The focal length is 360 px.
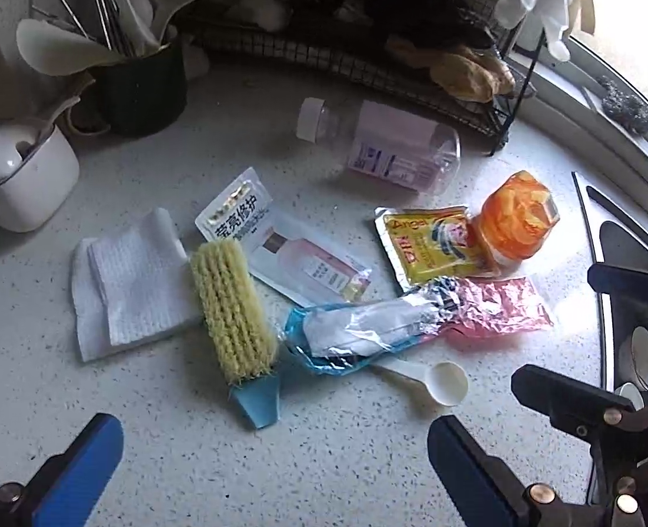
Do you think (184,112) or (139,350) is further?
(184,112)

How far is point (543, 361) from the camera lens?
0.244m

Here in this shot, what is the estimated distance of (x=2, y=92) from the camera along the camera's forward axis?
19.3 cm

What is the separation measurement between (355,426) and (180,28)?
414 mm

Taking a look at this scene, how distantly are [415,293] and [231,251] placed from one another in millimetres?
115

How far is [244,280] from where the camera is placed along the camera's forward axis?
204 mm

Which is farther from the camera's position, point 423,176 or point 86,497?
point 423,176

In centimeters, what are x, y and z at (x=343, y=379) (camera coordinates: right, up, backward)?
(1.3, -7.0, -21.0)

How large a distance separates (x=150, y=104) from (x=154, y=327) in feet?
0.665

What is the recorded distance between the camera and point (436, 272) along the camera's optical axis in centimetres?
25.8

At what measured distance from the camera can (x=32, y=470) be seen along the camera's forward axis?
13.7 cm

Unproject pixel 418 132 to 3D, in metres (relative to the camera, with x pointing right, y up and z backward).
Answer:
(0.082, 0.112, -0.283)

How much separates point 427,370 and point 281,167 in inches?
7.57

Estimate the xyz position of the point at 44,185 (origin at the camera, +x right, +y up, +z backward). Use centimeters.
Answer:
(-20.2, 6.7, -20.1)

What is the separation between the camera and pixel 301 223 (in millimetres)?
259

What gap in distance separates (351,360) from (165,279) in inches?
4.93

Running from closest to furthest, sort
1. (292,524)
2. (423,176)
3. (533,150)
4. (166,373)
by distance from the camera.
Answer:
(292,524)
(166,373)
(423,176)
(533,150)

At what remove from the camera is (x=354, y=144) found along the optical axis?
26.7 centimetres

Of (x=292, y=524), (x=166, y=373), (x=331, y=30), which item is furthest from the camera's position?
(x=331, y=30)

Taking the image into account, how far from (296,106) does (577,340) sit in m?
0.348

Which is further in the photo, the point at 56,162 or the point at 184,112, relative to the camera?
the point at 184,112

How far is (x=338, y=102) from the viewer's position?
13.90 inches

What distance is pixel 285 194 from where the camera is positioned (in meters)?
0.274
